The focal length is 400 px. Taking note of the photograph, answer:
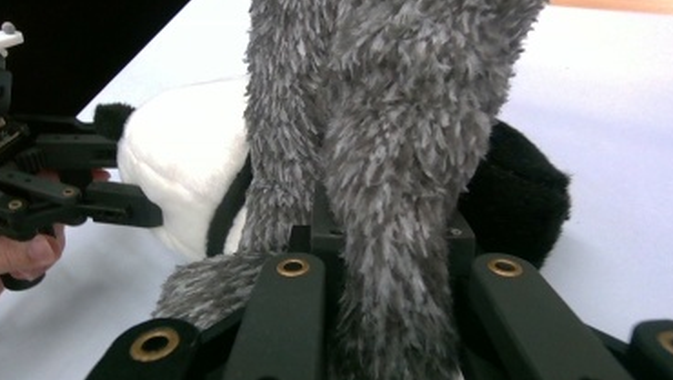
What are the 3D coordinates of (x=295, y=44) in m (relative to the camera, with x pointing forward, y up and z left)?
(0.093, 0.035, 0.010)

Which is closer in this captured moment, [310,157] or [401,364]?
[401,364]

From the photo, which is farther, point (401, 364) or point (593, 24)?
point (593, 24)

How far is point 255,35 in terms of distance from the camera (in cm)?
10.3

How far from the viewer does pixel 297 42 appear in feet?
0.305

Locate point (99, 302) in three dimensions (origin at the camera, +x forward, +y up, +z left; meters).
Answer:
(0.328, -0.093, 0.195)

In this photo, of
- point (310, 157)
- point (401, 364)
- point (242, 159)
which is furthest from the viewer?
point (242, 159)

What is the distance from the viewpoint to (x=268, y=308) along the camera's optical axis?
0.062 m

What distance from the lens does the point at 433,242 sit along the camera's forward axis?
0.074m

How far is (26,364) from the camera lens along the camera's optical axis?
324 millimetres

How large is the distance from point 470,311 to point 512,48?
51mm

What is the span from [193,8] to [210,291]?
0.531 m

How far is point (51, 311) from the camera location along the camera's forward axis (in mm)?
343

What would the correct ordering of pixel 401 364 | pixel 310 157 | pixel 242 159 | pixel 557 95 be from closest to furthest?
pixel 401 364, pixel 310 157, pixel 242 159, pixel 557 95

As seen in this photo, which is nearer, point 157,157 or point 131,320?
point 157,157

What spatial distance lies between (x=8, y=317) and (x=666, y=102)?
0.538 m

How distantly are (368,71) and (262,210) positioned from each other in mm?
49

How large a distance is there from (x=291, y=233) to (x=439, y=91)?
45mm

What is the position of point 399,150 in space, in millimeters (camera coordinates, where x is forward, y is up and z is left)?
(74, 8, -12)

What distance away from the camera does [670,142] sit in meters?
0.224

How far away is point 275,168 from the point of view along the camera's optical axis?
0.103 meters

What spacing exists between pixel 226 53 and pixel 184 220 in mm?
298

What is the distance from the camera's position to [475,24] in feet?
0.233
